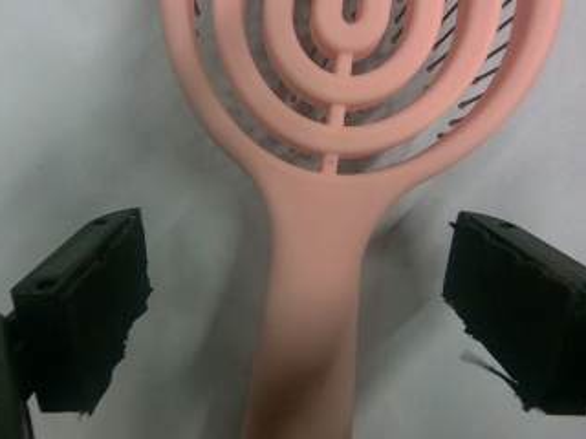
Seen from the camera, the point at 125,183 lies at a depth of 107 mm.
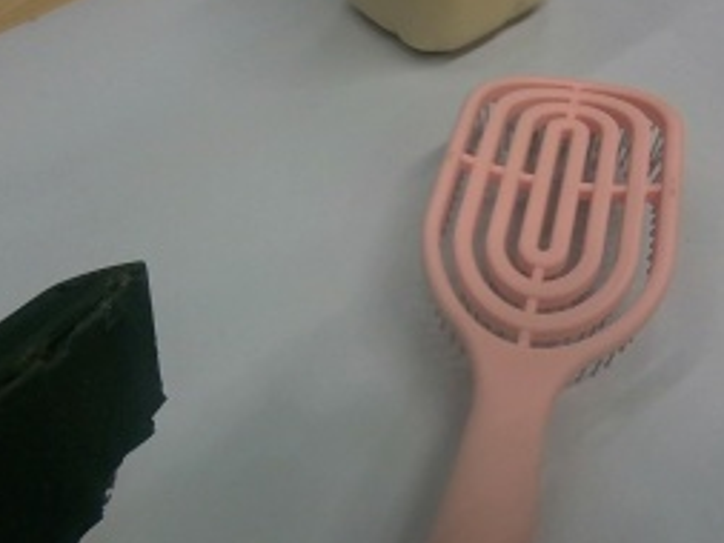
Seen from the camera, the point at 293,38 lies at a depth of 302 mm.
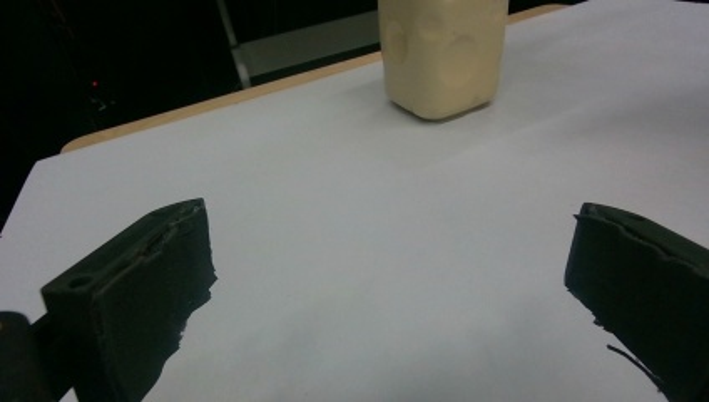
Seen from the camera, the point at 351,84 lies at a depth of 406 mm.
